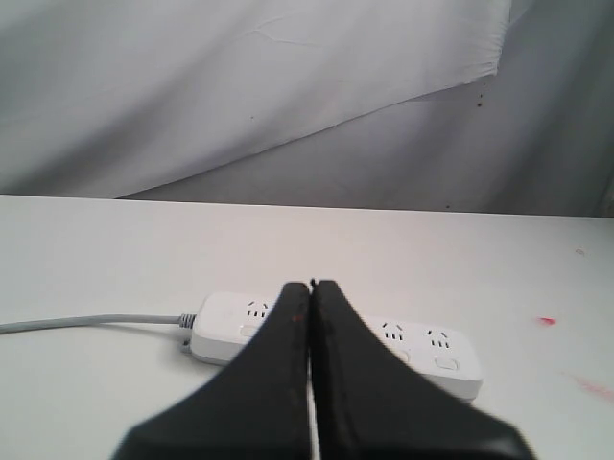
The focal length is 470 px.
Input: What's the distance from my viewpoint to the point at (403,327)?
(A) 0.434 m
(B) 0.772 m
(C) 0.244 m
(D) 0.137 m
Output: A
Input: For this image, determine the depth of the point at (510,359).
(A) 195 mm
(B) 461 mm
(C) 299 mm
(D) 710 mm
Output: B
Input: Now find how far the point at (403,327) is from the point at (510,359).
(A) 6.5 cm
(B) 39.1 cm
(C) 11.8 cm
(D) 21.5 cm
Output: C
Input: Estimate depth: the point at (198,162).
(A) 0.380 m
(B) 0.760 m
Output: B
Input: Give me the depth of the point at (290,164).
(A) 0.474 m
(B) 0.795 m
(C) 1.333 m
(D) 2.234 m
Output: B
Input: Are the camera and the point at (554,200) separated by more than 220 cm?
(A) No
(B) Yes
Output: A
